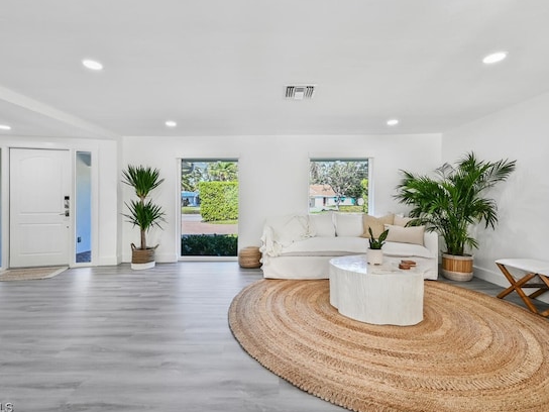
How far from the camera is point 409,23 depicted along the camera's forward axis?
5.51 feet

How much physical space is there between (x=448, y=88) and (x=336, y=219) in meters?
2.44

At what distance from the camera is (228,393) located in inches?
60.3

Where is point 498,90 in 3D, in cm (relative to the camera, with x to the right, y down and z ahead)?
(244, -127, 282)

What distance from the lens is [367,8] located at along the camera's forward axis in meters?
1.53

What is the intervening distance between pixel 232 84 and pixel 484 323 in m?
3.33

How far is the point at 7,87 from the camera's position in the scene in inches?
97.1

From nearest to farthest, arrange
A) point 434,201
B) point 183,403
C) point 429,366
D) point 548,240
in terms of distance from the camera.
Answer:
point 183,403 → point 429,366 → point 548,240 → point 434,201

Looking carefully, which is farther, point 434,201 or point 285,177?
point 285,177

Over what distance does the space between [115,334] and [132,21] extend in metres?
2.43

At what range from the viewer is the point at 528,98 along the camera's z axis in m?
3.09

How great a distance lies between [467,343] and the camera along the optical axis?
2.07m

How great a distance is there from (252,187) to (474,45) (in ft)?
11.5

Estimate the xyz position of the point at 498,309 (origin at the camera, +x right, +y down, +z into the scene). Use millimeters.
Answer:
(2343, 1087, 2724)

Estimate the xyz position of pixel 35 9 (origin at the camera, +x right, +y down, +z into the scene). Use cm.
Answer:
(-146, -120, 147)

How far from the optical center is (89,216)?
4378mm

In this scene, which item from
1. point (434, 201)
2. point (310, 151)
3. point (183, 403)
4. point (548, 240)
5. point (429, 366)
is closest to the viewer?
point (183, 403)

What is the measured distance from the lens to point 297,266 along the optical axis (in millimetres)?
3747

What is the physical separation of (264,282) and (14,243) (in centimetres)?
427

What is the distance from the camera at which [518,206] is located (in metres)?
3.31

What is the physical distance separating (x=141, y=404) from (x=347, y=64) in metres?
2.84

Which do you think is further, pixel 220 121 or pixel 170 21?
pixel 220 121
